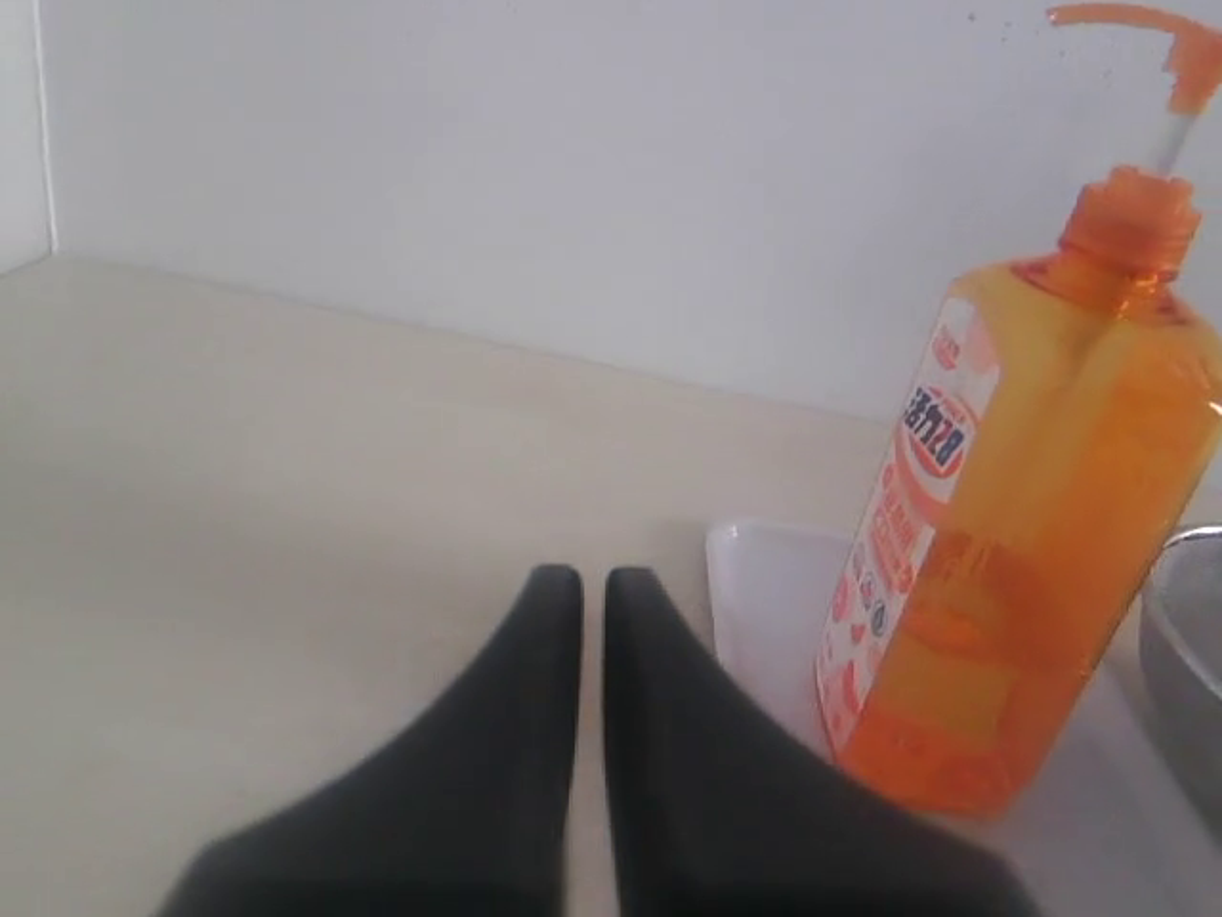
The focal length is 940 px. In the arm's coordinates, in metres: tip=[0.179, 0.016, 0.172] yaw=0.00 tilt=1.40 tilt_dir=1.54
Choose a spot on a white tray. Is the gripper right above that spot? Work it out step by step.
White tray: pixel (1104, 839)
Going straight down, the gripper lands: below the image
Offset right in the image ≈ 0.225 m
Offset up in the image ≈ 0.144 m
Image right, in the arm's axes = (cos(yaw), sin(yaw)) = (cos(0.00), sin(0.00)) = (1.000, 0.000)
Image up, in the arm's axes = (-sin(yaw), cos(yaw)) = (0.000, 1.000)
Move = offset right × image right + offset up × image up = 0.225 × (1.000, 0.000) + 0.144 × (0.000, 1.000) = (0.225, 0.144) m
Target = tip + move = (0.179, 0.016) + (0.225, 0.144) = (0.404, 0.160) m
Length of the move = √(0.225² + 0.144²) = 0.267 m
Lined up (within 0.02 m)? 0.267 ≥ 0.02, so no
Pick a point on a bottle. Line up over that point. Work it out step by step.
Bottle: pixel (1054, 440)
Going straight down, the gripper lands: below the image
Offset right in the image ≈ 0.140 m
Offset up in the image ≈ 0.152 m
Image right, in the arm's axes = (cos(yaw), sin(yaw)) = (cos(0.00), sin(0.00)) = (1.000, 0.000)
Image up, in the arm's axes = (-sin(yaw), cos(yaw)) = (0.000, 1.000)
Move = offset right × image right + offset up × image up = 0.140 × (1.000, 0.000) + 0.152 × (0.000, 1.000) = (0.140, 0.152) m
Target = tip + move = (0.179, 0.016) + (0.140, 0.152) = (0.319, 0.168) m
Length of the move = √(0.140² + 0.152²) = 0.207 m
Lined up before moving (within 0.02 m)? 0.207 ≥ 0.02, so no
